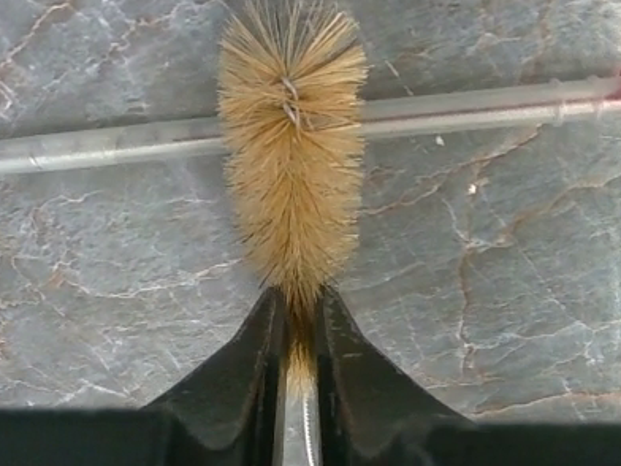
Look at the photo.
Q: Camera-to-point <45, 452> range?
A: 1.3 in
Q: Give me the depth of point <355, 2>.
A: 4.6 in
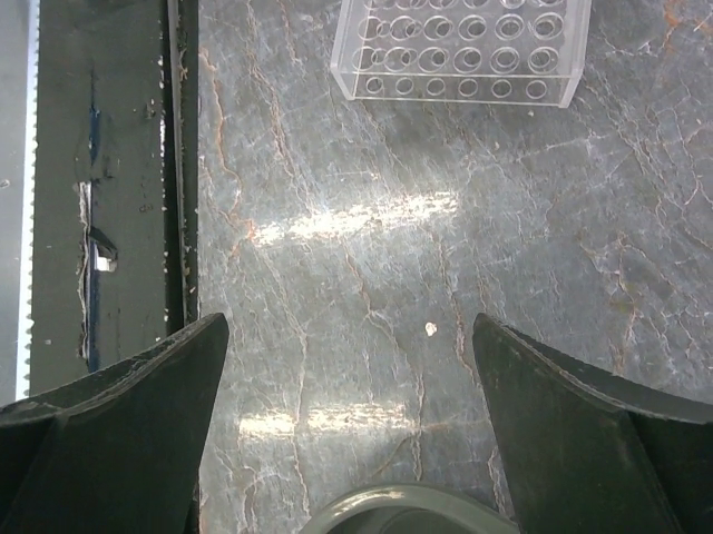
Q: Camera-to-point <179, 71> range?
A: 12.7 in
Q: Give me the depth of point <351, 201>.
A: 10.6 in
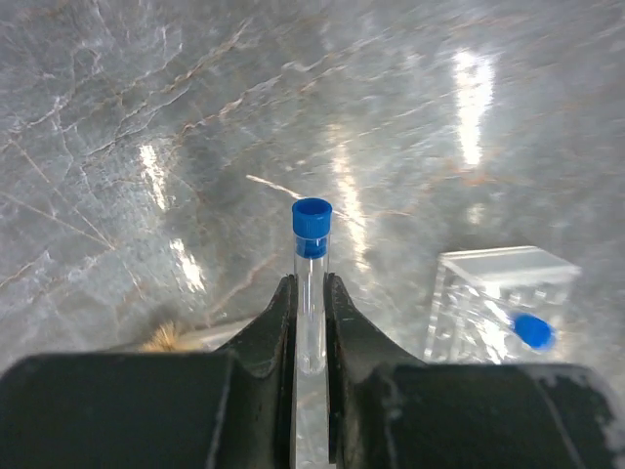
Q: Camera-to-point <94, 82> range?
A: 6.3 in
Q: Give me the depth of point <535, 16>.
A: 8.1 in
